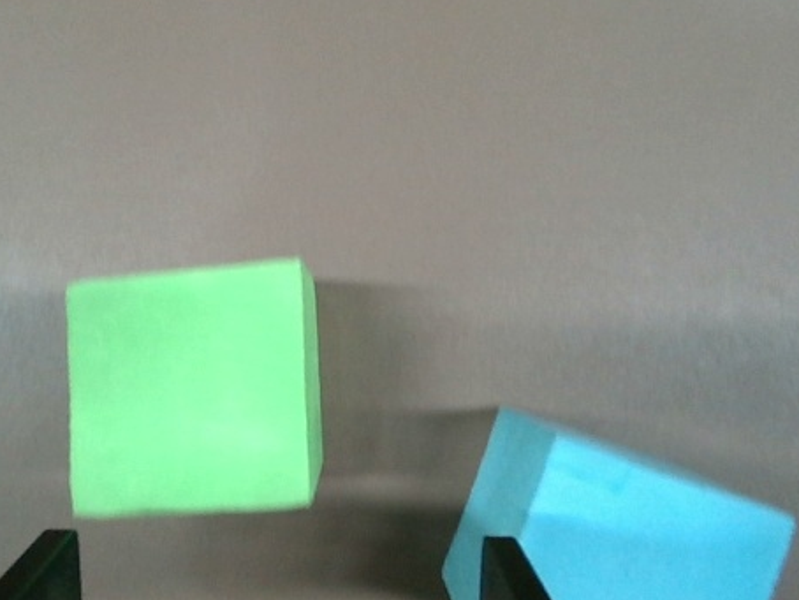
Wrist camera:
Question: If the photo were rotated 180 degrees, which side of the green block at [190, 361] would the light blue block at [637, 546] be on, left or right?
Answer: left

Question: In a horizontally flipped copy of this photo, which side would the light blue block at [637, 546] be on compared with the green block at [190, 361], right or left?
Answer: left

